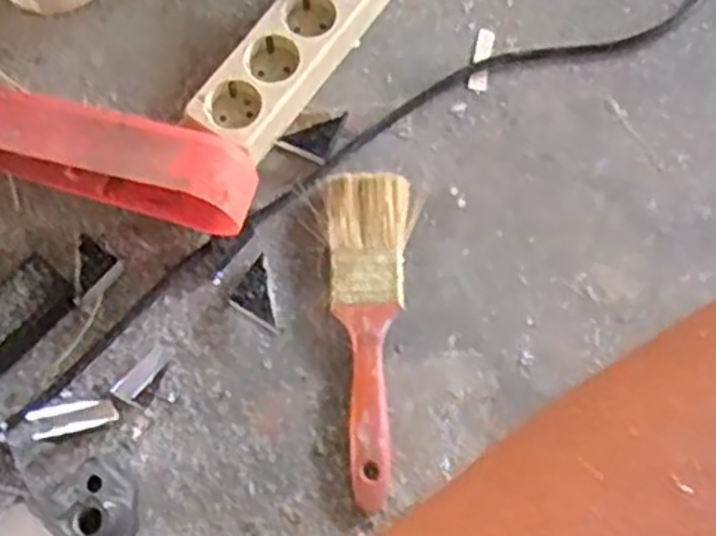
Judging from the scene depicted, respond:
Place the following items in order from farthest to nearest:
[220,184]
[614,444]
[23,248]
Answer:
[23,248] → [220,184] → [614,444]

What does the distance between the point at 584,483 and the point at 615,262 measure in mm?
502

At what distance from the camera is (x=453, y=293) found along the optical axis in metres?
0.615

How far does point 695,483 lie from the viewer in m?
0.137

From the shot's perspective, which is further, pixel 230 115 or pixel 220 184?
pixel 230 115

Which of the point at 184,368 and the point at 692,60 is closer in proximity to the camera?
the point at 184,368

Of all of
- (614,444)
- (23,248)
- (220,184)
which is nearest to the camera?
(614,444)

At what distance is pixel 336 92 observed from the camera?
2.162ft

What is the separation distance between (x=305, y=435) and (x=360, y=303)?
9.2 cm

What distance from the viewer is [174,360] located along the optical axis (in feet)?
1.968

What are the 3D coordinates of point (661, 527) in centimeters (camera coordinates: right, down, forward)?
(4.4, 3.8, 13.4)

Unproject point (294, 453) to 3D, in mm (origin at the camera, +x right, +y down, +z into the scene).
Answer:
(-41, 119, 581)

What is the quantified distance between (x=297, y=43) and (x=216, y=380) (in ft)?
0.786

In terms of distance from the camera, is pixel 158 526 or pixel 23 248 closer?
pixel 158 526

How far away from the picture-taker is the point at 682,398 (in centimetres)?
14.7

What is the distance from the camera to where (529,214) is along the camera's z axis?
631 millimetres

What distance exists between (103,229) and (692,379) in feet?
1.757

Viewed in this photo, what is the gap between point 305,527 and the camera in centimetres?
56.6

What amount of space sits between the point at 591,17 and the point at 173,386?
16.11 inches

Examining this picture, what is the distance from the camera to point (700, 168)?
635 millimetres

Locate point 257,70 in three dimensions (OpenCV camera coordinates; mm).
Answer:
(-72, -142, 640)

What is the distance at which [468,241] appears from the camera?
2.050ft

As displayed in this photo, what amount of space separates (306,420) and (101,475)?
132 mm
